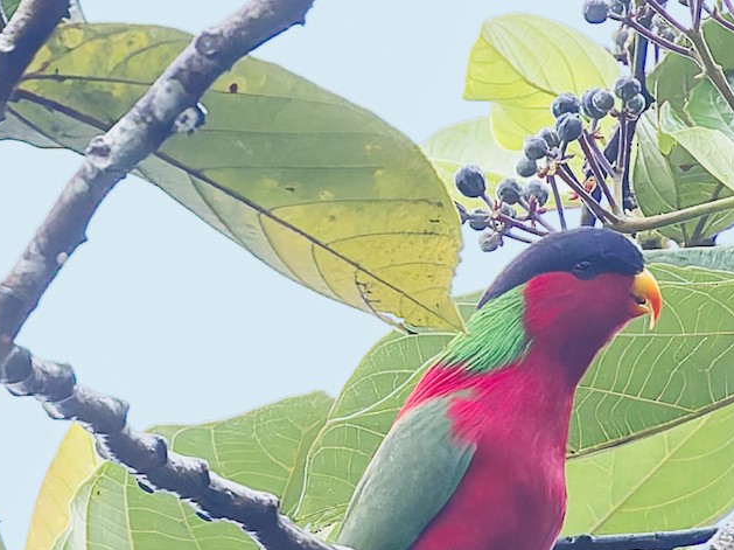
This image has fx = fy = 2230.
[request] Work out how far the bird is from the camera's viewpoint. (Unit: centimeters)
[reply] 60.8 cm
